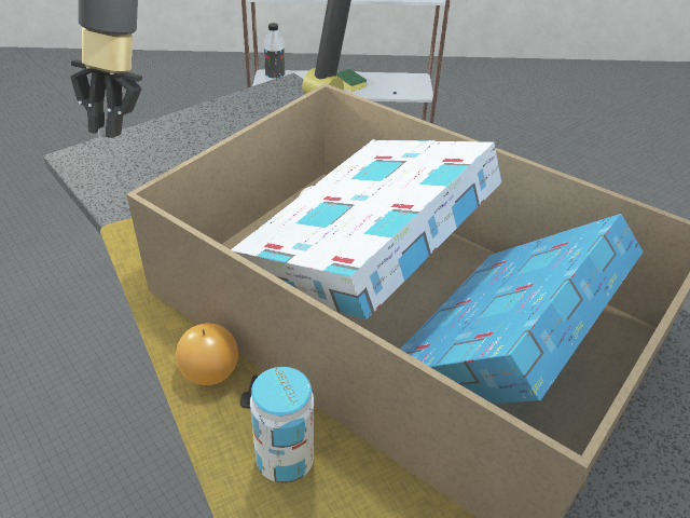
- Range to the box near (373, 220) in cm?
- Approx. 74.6 cm.
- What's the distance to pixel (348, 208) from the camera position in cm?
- Approx. 79.0 cm.
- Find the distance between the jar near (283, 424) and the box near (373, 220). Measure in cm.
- Approx. 25.2 cm.
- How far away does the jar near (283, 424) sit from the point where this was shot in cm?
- Approx. 63.4 cm.
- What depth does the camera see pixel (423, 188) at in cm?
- Approx. 77.7 cm.
